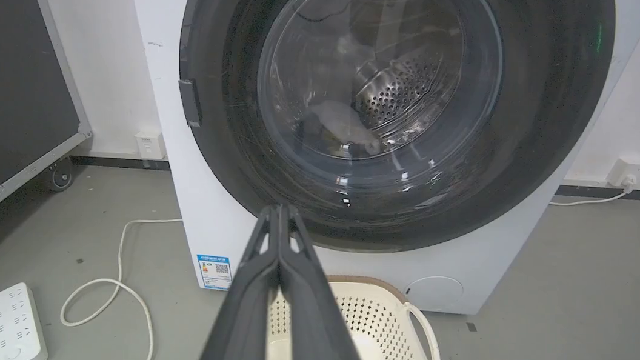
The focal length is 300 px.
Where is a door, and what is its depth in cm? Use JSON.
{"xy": [552, 105], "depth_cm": 32.6}
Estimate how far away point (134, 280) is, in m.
0.74
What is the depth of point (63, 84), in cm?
97.2
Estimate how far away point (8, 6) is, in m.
0.75
